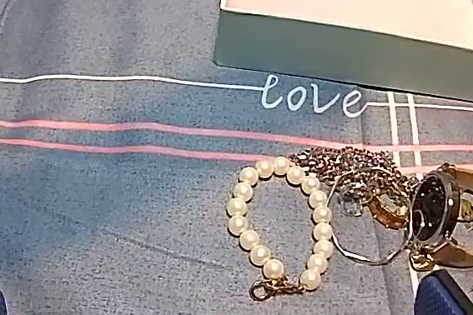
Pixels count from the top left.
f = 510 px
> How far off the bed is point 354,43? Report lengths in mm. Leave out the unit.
30
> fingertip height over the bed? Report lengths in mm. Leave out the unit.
104
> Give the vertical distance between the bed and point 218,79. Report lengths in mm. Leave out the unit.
0
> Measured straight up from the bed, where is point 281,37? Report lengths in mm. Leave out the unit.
28
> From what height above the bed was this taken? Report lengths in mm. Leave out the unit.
232
